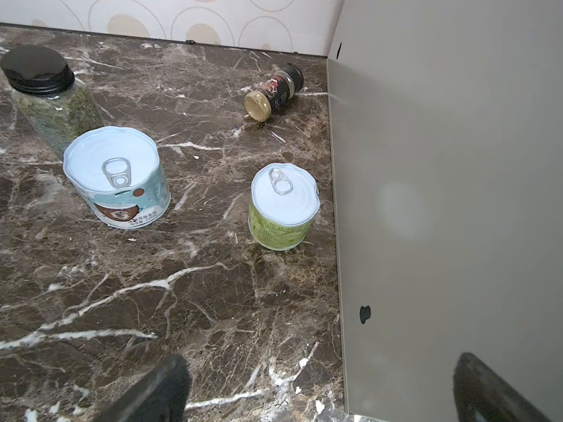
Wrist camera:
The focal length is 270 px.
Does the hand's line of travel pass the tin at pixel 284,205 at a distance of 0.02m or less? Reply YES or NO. NO
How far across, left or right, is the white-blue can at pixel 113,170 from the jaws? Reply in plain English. The lateral shift required before the jaws line up with the white-blue can at pixel 113,170 is 19cm left.
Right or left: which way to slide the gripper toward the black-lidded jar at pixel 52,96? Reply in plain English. The lateral correction needed for the black-lidded jar at pixel 52,96 is to the left.
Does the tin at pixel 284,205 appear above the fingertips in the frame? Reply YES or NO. YES.
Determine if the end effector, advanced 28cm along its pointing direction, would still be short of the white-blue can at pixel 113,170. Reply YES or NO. NO
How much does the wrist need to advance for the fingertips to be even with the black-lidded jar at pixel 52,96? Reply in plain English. The along-axis distance from the fingertips to the black-lidded jar at pixel 52,96 works out to 19cm.
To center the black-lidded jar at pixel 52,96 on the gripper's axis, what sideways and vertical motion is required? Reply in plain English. In the gripper frame, pointing the fingers straight at the black-lidded jar at pixel 52,96 calls for a shift of 23cm left and 7cm up.
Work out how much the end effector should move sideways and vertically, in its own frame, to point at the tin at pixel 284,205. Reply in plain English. The in-plane displacement from the gripper axis to the tin at pixel 284,205 amounts to 3cm left and 3cm down.
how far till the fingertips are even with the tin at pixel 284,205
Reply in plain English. Along where the gripper points, the separation between its tips and the tin at pixel 284,205 is 20cm.
